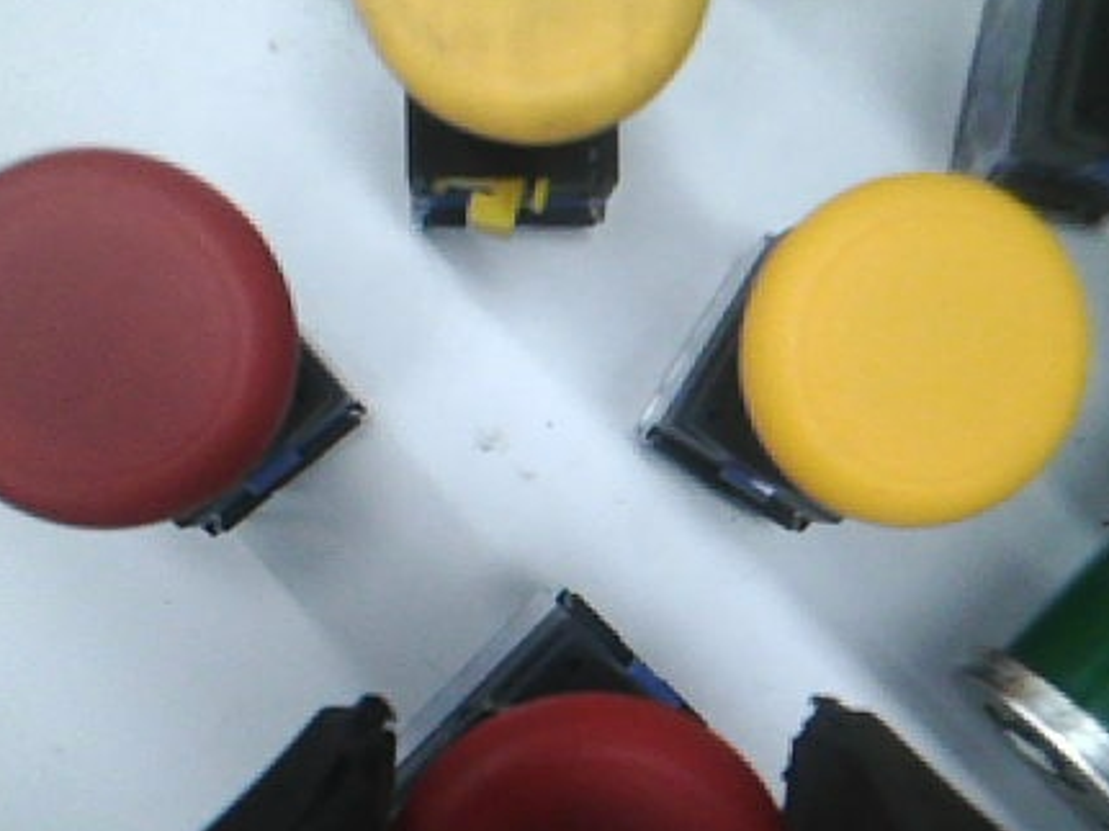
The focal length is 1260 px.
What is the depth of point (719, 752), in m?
0.116
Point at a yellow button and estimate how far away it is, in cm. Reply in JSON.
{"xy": [914, 330], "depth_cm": 13.6}
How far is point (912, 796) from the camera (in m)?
0.103
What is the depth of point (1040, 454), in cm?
13.9
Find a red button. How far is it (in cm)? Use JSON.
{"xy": [104, 343], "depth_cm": 12.7}
